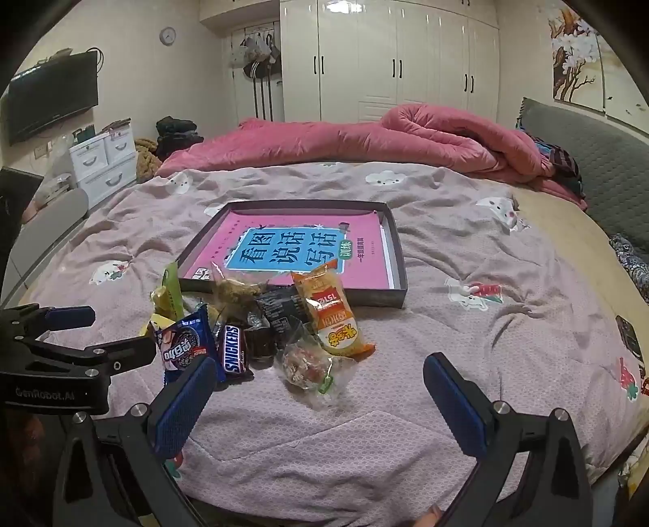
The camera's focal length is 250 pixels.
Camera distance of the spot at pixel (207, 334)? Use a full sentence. The spot at pixel (207, 334) sits 0.200 metres from the camera.
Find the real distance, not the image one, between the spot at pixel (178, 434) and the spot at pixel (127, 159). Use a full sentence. The spot at pixel (127, 159) lies at a distance from the spot at pixel (178, 434) of about 1.816 metres.
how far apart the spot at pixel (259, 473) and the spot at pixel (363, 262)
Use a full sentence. As the crow flies, the spot at pixel (259, 473) to the spot at pixel (363, 262) is 0.276 metres.
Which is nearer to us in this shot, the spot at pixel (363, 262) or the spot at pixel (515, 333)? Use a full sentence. In this photo, of the spot at pixel (363, 262) and the spot at pixel (515, 333), the one closer to the camera is the spot at pixel (515, 333).
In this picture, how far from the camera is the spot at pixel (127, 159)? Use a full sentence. Looking through the camera, the spot at pixel (127, 159) is about 1.099 metres away.
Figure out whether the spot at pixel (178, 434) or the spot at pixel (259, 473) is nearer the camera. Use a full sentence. In the depth comparison of the spot at pixel (259, 473) and the spot at pixel (178, 434), the closer one is the spot at pixel (178, 434).
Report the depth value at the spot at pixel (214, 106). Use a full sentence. The camera sees the spot at pixel (214, 106) at a depth of 2.331 metres.
